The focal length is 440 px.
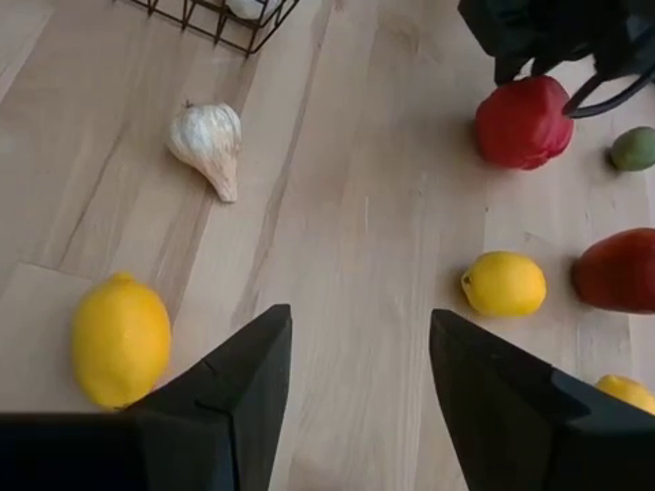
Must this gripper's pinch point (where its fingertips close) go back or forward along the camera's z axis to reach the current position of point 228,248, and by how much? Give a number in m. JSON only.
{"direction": "forward", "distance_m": 0.191}

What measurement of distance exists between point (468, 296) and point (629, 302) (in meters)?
0.151

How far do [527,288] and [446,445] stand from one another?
13.3 centimetres

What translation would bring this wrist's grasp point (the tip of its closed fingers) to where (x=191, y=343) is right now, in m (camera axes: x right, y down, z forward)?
(-0.094, 0.042, 0.165)

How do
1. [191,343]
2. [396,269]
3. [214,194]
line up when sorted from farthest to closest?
1. [396,269]
2. [214,194]
3. [191,343]

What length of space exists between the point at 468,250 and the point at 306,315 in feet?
0.540

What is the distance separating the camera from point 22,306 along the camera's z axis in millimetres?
244

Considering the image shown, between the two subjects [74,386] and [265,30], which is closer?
[74,386]

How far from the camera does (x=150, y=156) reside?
29.7 cm

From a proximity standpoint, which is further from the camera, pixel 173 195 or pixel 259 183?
pixel 259 183

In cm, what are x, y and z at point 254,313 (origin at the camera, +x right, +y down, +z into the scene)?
(-4.9, 4.5, 29.6)

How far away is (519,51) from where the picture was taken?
0.326 metres

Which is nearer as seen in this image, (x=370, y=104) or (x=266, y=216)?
(x=266, y=216)

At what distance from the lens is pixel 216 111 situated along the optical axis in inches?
11.01

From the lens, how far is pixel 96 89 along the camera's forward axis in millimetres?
295

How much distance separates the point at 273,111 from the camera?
34.7 cm

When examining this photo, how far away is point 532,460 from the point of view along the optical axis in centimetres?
6.4

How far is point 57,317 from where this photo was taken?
0.818ft

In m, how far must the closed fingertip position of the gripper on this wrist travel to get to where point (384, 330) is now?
0.229

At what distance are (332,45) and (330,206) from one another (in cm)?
15.5

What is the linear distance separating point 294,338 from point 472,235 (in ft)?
0.631

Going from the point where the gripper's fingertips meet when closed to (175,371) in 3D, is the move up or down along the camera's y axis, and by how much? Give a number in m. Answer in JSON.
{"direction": "down", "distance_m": 0.058}

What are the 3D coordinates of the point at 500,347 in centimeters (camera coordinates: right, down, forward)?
(3.3, 1.9, 8.3)

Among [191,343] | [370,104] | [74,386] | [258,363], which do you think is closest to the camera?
[258,363]

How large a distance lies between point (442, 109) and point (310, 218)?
18.9cm

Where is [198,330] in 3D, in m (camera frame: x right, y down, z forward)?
(-0.082, 0.054, 0.278)

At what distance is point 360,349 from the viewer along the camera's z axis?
1.046 feet
